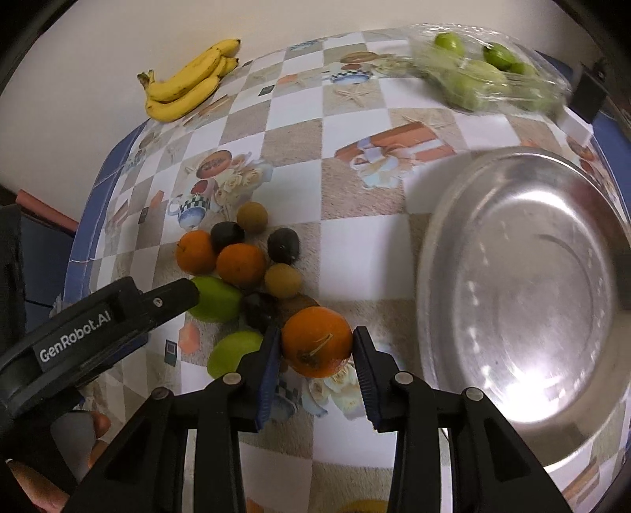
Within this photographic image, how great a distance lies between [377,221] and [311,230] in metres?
0.050

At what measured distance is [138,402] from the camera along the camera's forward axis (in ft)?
0.665

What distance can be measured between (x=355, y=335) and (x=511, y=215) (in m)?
0.150

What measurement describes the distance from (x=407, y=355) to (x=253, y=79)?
1.354 feet

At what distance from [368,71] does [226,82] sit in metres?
0.260

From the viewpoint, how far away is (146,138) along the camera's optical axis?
1.186 feet

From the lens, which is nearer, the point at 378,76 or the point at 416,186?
the point at 416,186

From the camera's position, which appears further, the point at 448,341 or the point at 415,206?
the point at 415,206

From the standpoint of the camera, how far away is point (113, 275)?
27.3 centimetres

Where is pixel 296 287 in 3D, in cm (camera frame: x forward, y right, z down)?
(16.2, -1.2, 1.1)

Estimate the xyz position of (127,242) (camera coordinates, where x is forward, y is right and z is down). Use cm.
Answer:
(27.5, -27.5, -4.3)

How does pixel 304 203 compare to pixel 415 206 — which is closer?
pixel 415 206

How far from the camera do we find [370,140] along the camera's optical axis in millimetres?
187

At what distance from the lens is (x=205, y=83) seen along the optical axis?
287 mm

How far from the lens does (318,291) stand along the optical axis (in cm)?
17.0

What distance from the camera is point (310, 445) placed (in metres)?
0.142

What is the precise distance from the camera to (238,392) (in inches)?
2.74
